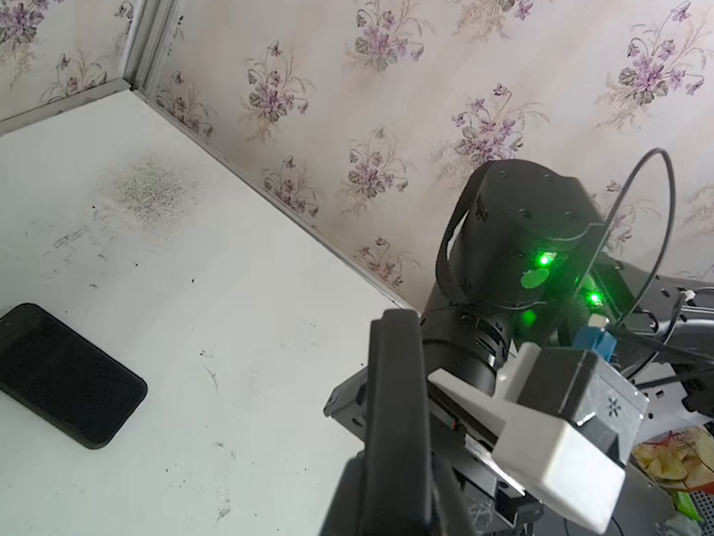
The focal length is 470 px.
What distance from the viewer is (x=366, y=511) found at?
7.4 centimetres

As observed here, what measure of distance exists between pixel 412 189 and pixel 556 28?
0.330 meters

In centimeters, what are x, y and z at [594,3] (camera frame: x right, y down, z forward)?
(32.2, -33.5, 57.8)

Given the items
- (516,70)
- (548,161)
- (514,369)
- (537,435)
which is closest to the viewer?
(537,435)

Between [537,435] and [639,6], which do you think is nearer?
[537,435]

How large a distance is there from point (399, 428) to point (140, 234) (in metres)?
0.635

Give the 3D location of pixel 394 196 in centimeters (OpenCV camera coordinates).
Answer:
(6.9, -12.1, 82.9)

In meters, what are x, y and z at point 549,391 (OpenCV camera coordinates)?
(0.066, 0.039, 0.160)

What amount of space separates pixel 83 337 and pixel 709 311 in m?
0.583

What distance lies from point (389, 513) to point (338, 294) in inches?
27.50

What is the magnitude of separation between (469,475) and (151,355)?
17.40 inches

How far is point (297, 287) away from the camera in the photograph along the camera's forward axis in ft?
2.406

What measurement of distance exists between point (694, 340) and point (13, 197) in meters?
0.707

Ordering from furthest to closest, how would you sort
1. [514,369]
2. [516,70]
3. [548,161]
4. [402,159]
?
[402,159]
[548,161]
[516,70]
[514,369]

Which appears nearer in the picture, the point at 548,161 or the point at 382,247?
the point at 548,161

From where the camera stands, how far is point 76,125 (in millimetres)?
685

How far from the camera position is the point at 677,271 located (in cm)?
73.4

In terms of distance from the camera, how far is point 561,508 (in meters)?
0.164

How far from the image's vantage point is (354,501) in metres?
0.083

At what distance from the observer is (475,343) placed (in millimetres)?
272

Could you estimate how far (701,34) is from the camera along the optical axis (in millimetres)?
557

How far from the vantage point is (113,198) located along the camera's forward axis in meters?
0.649

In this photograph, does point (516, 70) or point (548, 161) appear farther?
point (548, 161)
